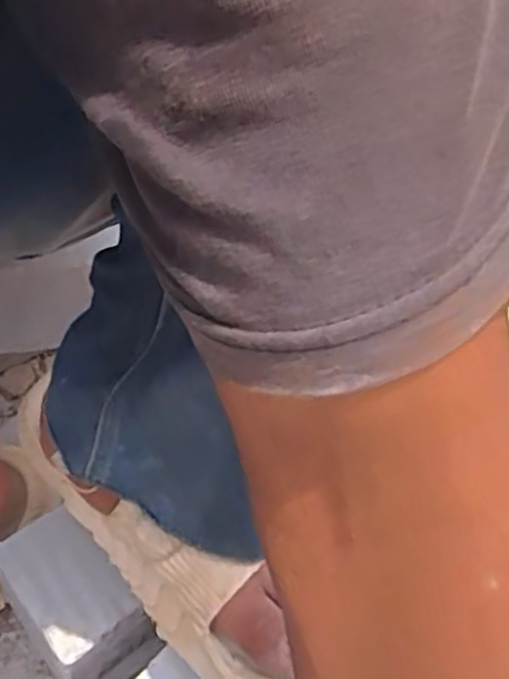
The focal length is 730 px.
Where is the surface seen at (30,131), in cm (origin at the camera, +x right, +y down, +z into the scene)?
(-9.6, -9.0, 31.1)

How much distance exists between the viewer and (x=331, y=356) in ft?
0.45

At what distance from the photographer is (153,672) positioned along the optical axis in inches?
15.97

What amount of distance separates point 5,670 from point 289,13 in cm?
53.8

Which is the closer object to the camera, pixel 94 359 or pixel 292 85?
pixel 292 85

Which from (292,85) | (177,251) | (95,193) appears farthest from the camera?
(95,193)

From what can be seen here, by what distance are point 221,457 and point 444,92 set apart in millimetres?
243

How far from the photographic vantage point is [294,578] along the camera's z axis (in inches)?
7.25

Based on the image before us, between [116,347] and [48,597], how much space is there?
19.3cm

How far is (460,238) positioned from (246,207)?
0.135ft

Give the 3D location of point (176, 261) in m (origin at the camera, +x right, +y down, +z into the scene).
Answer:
(-0.015, -0.015, 0.140)

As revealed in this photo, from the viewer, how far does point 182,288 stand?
145 mm

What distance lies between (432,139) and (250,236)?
3.6 centimetres

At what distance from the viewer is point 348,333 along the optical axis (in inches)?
5.31

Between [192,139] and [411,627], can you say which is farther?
[411,627]

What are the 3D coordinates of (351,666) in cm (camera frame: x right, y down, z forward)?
(2.4, 8.0, 18.0)

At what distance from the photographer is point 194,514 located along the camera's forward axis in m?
0.38

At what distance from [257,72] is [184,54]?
0.48 inches

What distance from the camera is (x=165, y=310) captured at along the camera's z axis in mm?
321

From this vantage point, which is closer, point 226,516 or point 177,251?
point 177,251

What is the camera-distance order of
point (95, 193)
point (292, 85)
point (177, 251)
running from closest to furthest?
point (292, 85), point (177, 251), point (95, 193)

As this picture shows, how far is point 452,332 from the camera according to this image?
5.52 inches

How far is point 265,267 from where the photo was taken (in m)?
0.13
